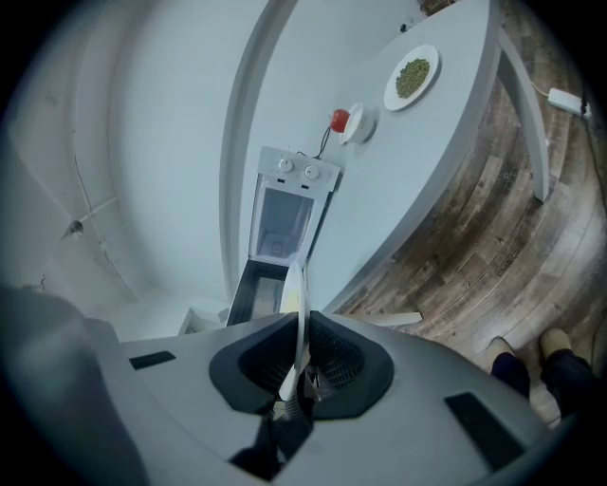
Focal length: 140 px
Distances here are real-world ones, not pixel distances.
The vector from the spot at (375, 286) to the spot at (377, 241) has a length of 111.2 cm.
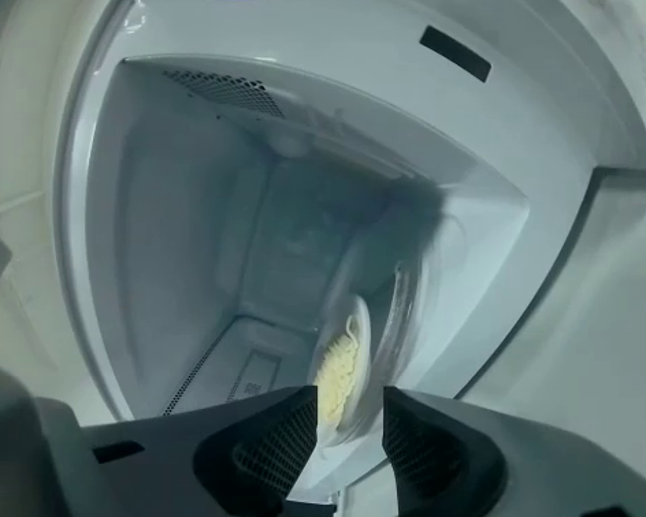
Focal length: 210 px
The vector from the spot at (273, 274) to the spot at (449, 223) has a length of 30.0 cm.
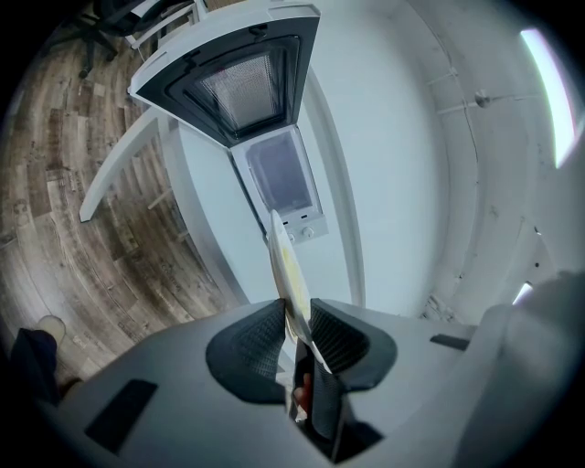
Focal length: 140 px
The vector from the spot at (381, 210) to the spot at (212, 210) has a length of 150.6 cm.
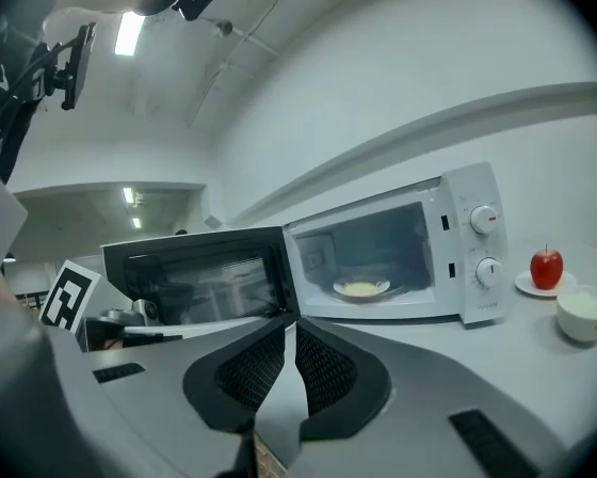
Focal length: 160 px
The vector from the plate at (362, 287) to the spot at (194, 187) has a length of 254.3 cm.
